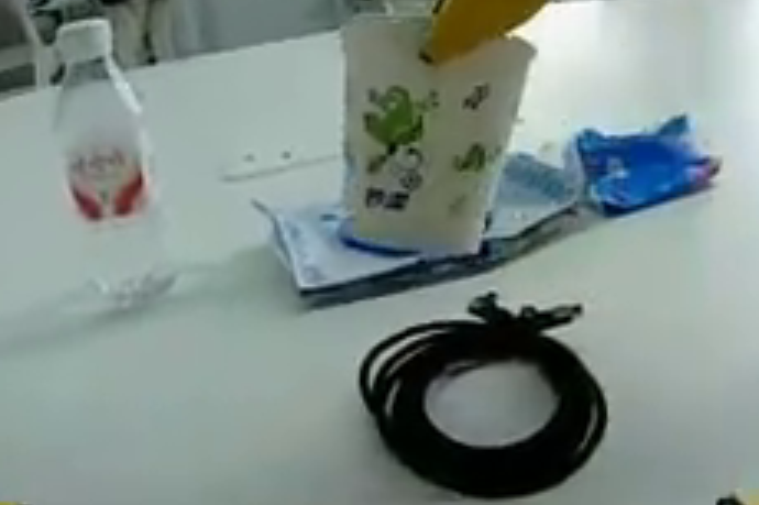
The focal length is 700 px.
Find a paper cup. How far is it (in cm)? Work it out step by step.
Location: (430, 127)
Edges: (438, 67), (438, 252)
Apparent size = 252 − 67 = 185 px
Real size ≈ 6.6 cm
Depth = focal length × real size ÷ apparent size = 700 × 6.6 ÷ 185 = 25.0 cm
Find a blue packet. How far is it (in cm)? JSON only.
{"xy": [635, 169], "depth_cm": 51.8}
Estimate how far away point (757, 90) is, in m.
0.725
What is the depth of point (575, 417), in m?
0.287
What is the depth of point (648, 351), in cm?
33.3
